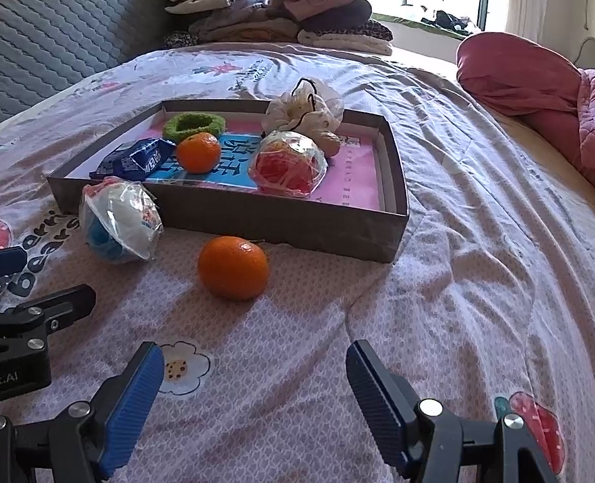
Prompt: is pixel <129, 158> more distant from the lens than pixel <444, 380>
Return a boolean.
Response: true

Prompt: Judging by depth only, is pixel <197, 15> nearer to the viewer than pixel <229, 444>? Return a boolean.
Response: false

Prompt: Tell me whether pixel <466, 278> is closer to the camera than pixel <242, 65>. Return a boolean.
Response: true

Prompt: How much distance lies between pixel <129, 158> and pixel <263, 478>, point to point?
Response: 25.7 centimetres

Prompt: Need depth of pixel <263, 478> from the camera.
Response: 10.2 centimetres

